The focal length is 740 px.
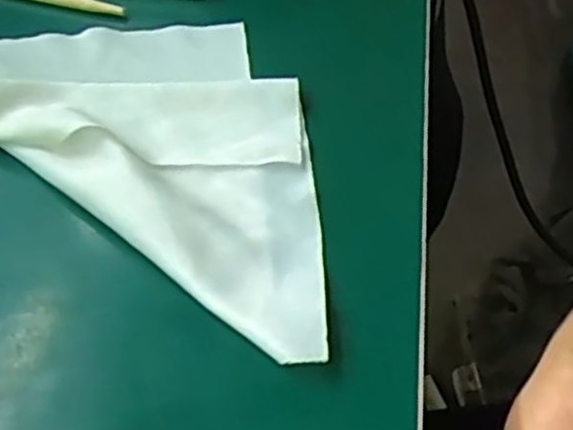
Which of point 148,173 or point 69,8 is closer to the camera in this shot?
point 148,173

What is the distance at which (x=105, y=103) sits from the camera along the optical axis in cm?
25.5

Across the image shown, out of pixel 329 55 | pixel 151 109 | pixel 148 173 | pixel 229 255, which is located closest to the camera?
pixel 229 255

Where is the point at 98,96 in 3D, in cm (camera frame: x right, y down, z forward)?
(-6.5, -4.1, 25.8)

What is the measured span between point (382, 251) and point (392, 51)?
0.307 metres

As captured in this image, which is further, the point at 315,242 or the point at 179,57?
the point at 179,57

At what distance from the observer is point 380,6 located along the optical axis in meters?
0.456

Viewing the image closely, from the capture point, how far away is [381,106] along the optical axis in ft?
1.671

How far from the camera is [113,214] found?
0.213 metres

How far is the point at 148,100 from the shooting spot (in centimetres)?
25.6

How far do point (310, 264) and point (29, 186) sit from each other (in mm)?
98

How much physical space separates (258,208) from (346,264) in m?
0.034

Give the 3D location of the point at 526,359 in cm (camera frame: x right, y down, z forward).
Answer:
(33.0, 19.8, 102.9)

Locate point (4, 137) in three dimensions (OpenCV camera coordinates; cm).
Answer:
(-9.1, -2.5, 23.8)

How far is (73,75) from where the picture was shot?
29.4 cm

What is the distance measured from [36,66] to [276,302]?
158mm

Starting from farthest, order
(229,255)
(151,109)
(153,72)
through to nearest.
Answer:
(153,72) → (151,109) → (229,255)

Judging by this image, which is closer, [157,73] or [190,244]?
[190,244]

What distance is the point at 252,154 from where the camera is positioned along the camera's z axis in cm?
23.7

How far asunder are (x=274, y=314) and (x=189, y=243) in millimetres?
33

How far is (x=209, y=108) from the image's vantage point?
0.256 metres

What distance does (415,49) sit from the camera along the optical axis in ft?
1.629

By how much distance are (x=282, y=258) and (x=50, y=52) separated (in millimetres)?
149
